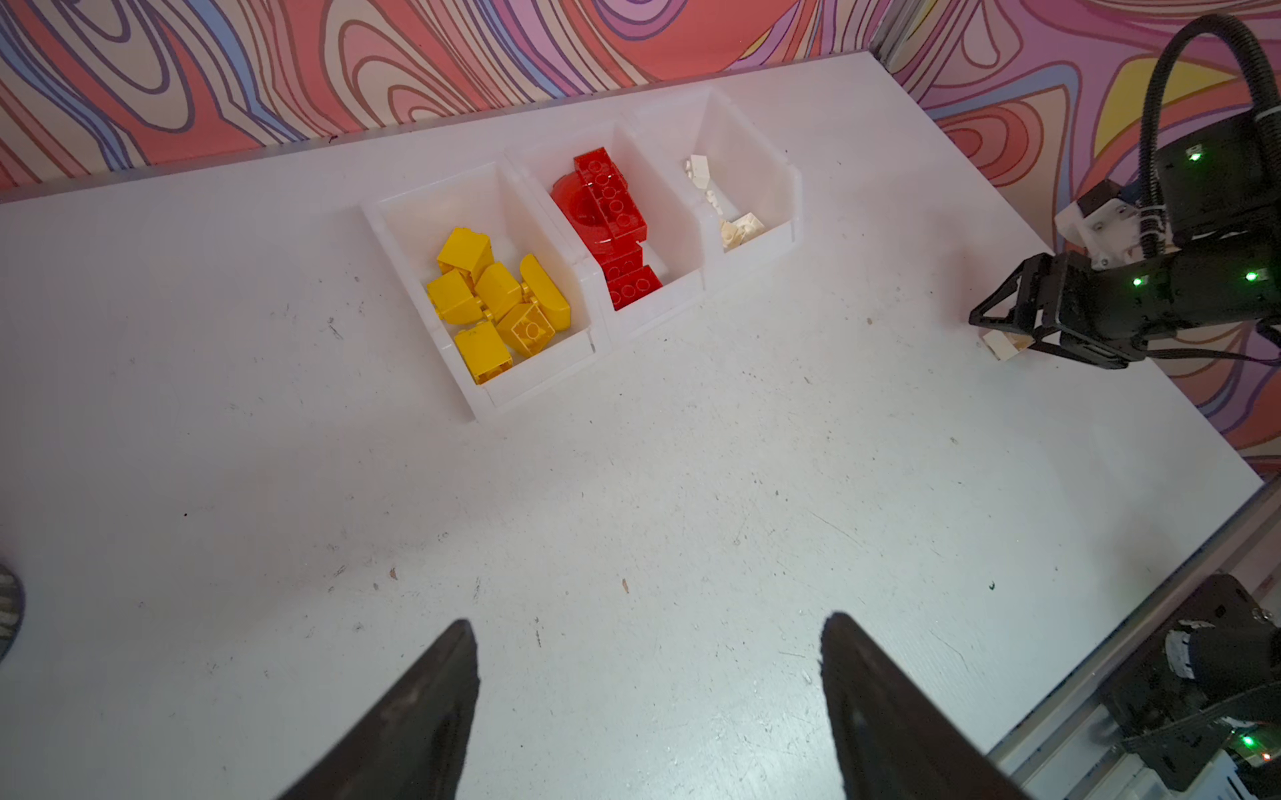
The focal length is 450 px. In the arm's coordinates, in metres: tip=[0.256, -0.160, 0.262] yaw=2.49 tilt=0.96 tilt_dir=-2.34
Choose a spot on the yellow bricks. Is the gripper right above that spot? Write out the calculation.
Yellow bricks: pixel (496, 305)
Spot straight below the gripper: (582, 646)
Error right in the image ~ -0.089 m
Error up in the image ~ 0.244 m
Image right, in the arm's axes = (cos(yaw), sin(yaw)) = (cos(2.49), sin(2.49)) = (-0.795, 0.606)
Image up, in the arm's axes = (-sin(yaw), cos(yaw)) = (-0.606, -0.795)
Move = error right * image right + error up * image up = -0.089 * (-0.795, 0.606) + 0.244 * (-0.606, -0.795) = (-0.077, -0.248) m
New position = tip + move = (0.256, -0.160) + (-0.077, -0.248) = (0.179, -0.408) m
Distance to move = sqrt((-0.077)**2 + (-0.248)**2) = 0.260 m
Lined up (within 0.02 m)? 0.260 >= 0.02, so no
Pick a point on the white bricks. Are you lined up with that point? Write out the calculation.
White bricks: pixel (738, 232)
Spot straight below the gripper: (582, 646)
Error right in the image ~ 0.141 m
Error up in the image ~ 0.358 m
Image right, in the arm's axes = (cos(yaw), sin(yaw)) = (cos(2.49), sin(2.49)) = (-0.795, 0.606)
Image up, in the arm's axes = (-sin(yaw), cos(yaw)) = (-0.606, -0.795)
Move = error right * image right + error up * image up = 0.141 * (-0.795, 0.606) + 0.358 * (-0.606, -0.795) = (-0.329, -0.199) m
New position = tip + move = (0.256, -0.160) + (-0.329, -0.199) = (-0.073, -0.359) m
Distance to move = sqrt((-0.329)**2 + (-0.199)**2) = 0.385 m
Lined up (within 0.02 m)? 0.385 >= 0.02, so no
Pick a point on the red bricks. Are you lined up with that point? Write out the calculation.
Red bricks: pixel (614, 207)
Spot straight below the gripper: (582, 646)
Error right in the image ~ 0.008 m
Error up in the image ~ 0.333 m
Image right, in the arm's axes = (cos(yaw), sin(yaw)) = (cos(2.49), sin(2.49)) = (-0.795, 0.606)
Image up, in the arm's axes = (-sin(yaw), cos(yaw)) = (-0.606, -0.795)
Move = error right * image right + error up * image up = 0.008 * (-0.795, 0.606) + 0.333 * (-0.606, -0.795) = (-0.208, -0.260) m
New position = tip + move = (0.256, -0.160) + (-0.208, -0.260) = (0.048, -0.420) m
Distance to move = sqrt((-0.208)**2 + (-0.260)**2) = 0.333 m
Lined up (within 0.02 m)? 0.333 >= 0.02, so no
